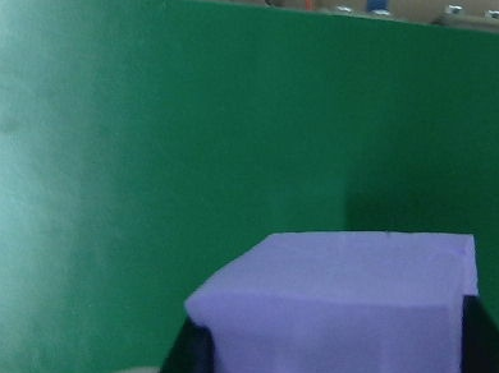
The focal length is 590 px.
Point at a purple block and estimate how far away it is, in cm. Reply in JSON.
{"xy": [334, 323], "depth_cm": 12.8}
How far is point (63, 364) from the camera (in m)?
0.219
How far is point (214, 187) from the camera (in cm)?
21.9
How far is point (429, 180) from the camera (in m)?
0.216
